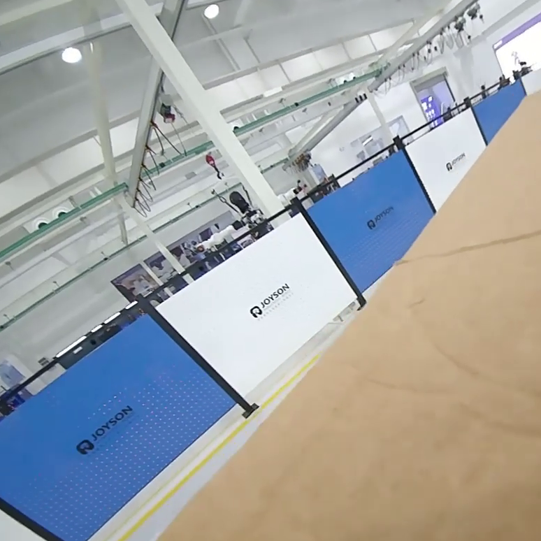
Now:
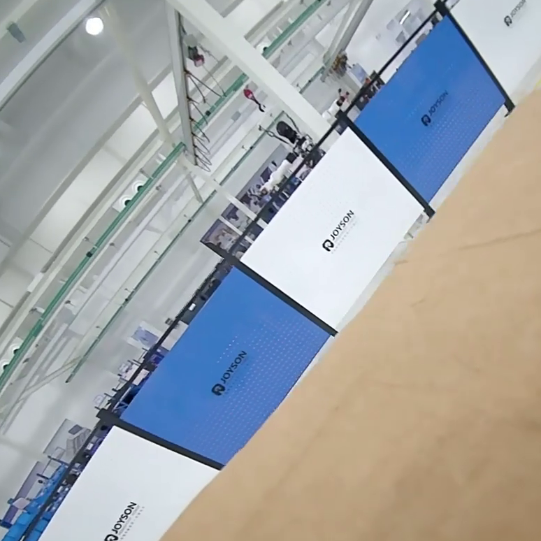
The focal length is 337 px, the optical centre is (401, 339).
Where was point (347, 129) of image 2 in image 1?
[299, 214]
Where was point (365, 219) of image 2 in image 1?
[298, 295]
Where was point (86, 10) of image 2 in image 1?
[72, 40]
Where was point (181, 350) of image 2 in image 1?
[49, 396]
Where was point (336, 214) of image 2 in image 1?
[271, 285]
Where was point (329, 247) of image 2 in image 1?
[257, 313]
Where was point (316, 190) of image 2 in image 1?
[255, 259]
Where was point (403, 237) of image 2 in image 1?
[332, 320]
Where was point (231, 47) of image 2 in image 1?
[205, 116]
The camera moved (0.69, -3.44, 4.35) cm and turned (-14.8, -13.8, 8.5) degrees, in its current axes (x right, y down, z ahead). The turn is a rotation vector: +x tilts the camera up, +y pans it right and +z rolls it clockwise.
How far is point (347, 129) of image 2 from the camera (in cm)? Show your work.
Same point in image 1: (299, 214)
Lens distortion: small
Corrected for the turn = (299, 214) rotated by (14.8, 13.8, -8.5) degrees = (350, 125)
Shift in y = 125 − 129 = -4 px, too small to triangulate
Depth ≈ 259.4 cm
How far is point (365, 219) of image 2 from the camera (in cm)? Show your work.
Same point in image 1: (298, 295)
Lens distortion: small
Corrected for the turn = (298, 295) rotated by (14.8, 13.8, -8.5) degrees = (367, 216)
Shift in y = 216 − 219 = -3 px, too small to triangulate
Depth ≈ 281.6 cm
